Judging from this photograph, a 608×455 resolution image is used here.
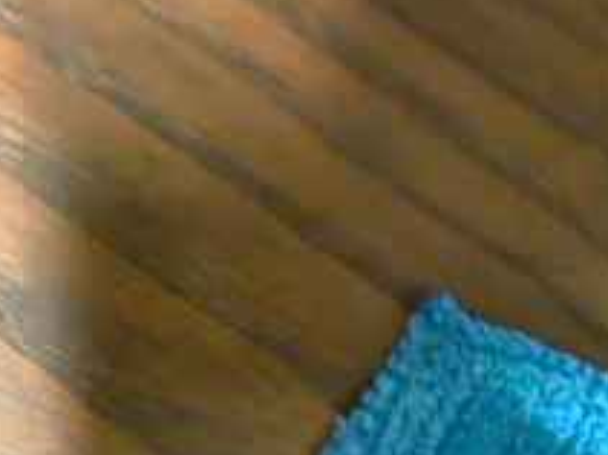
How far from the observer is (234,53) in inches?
4.54

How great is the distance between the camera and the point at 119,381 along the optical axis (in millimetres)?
118

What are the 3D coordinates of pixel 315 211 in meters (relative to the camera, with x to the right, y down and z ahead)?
(0.002, -0.002, 0.120)

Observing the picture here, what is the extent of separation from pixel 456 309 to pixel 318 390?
2.1 centimetres

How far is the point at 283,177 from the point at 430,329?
28mm

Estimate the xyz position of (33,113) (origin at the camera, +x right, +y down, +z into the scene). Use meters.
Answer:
(-0.029, -0.013, 0.112)

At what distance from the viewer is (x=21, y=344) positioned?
116 millimetres

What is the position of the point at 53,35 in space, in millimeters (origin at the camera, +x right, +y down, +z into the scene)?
(-27, -21, 111)

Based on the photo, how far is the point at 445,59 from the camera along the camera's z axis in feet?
0.397

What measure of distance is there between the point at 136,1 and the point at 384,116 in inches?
1.27

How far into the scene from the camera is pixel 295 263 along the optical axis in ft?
0.396

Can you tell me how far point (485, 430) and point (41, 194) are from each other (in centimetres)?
6.5

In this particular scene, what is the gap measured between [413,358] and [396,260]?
13 mm

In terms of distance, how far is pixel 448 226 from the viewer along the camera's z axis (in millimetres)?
124

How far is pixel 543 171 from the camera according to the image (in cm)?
12.6

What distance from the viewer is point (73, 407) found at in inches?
4.64

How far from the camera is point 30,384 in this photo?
11.7cm
